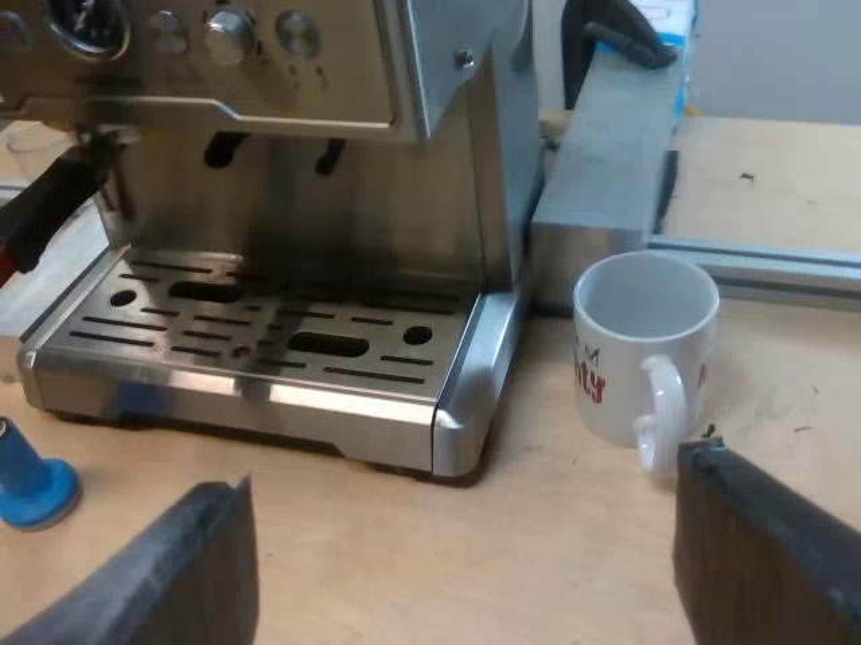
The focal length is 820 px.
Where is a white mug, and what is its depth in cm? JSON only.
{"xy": [643, 352], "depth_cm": 45.1}
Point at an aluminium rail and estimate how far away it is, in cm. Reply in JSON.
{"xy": [767, 262], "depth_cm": 58.4}
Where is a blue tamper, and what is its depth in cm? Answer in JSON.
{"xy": [30, 487], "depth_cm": 50.7}
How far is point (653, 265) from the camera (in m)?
0.503
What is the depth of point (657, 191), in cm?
64.1
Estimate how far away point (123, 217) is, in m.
0.614
